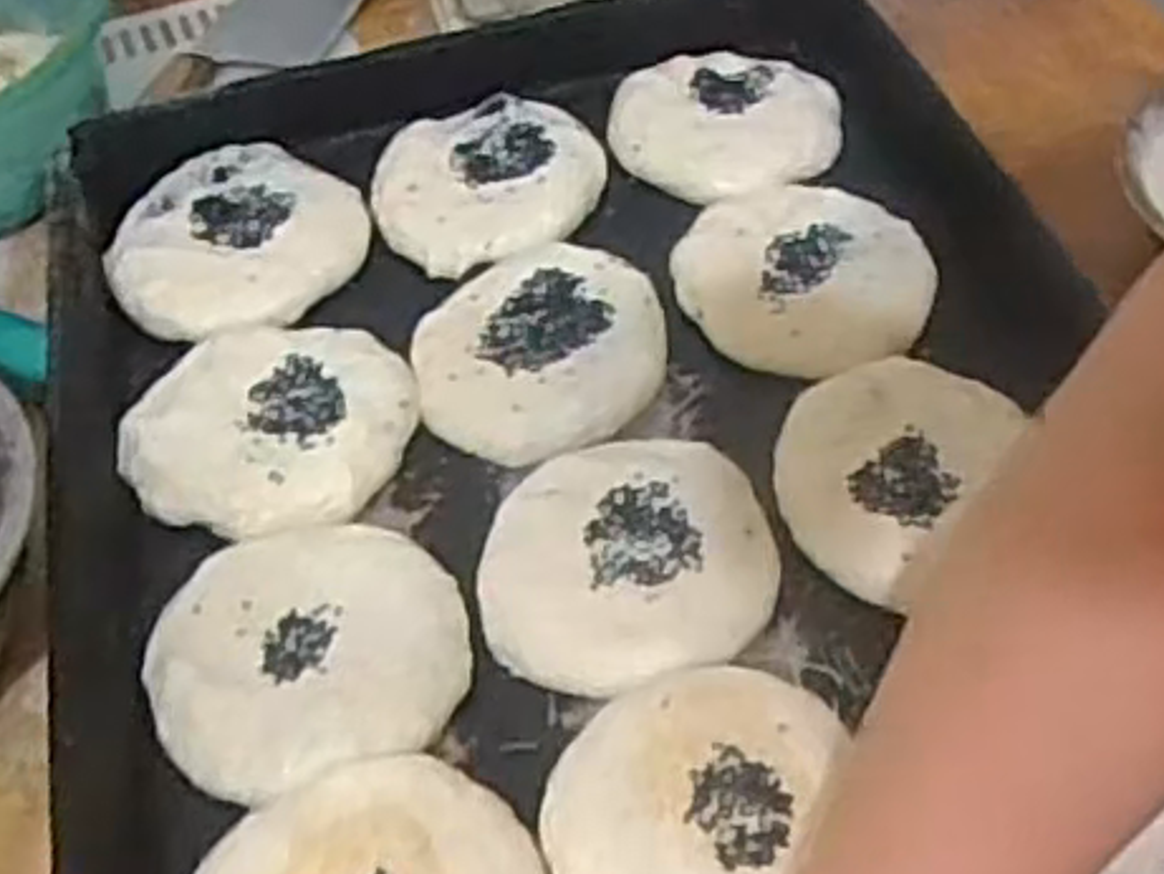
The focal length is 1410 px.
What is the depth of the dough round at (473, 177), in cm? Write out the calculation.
Edges: (374, 225), (597, 138)
True size ≈ 11.3 cm
Size in the image = √((597 - 374)² + (225 - 138)²) = 239 px
Distance from the camera = focal length × true size / size in the image = 1410 × 11.3 / 239 = 66.7 cm
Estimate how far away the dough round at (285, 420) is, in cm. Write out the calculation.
Edges: (116, 457), (418, 404)
True size ≈ 12.3 cm
Size in the image = √((418 - 116)² + (457 - 404)²) = 307 px
Distance from the camera = focal length × true size / size in the image = 1410 × 12.3 / 307 = 56.5 cm
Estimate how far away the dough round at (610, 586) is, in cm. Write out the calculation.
Edges: (475, 573), (782, 573)
True size ≈ 11.3 cm
Size in the image = 782 - 475 = 307 px
Distance from the camera = focal length × true size / size in the image = 1410 × 11.3 / 307 = 51.9 cm
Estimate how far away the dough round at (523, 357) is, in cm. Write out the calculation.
Edges: (409, 355), (668, 355)
True size ≈ 11.0 cm
Size in the image = 668 - 409 = 259 px
Distance from the camera = focal length × true size / size in the image = 1410 × 11.0 / 259 = 59.9 cm
